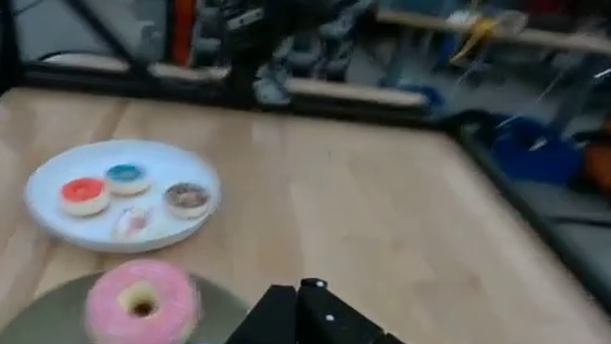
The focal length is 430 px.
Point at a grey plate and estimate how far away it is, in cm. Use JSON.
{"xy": [44, 336], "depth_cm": 30.8}
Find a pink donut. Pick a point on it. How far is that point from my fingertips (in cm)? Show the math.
Where the fingertips would meet: pixel (294, 295), depth ≈ 10.9 cm
Pink donut: pixel (143, 304), depth ≈ 32.3 cm
Forward = object depth − fingertip depth = 32.3 − 10.9 = 21.4 cm
Right of the fingertips ≈ -9.4 cm
Down from the fingertips ≈ 4.4 cm
Distance = √(forward² + right² + down²) = √(21.4² + (-9.4)² + 4.4²) = 23.8 cm
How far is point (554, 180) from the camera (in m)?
2.531
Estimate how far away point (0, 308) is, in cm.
33.7
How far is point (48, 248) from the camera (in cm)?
40.0
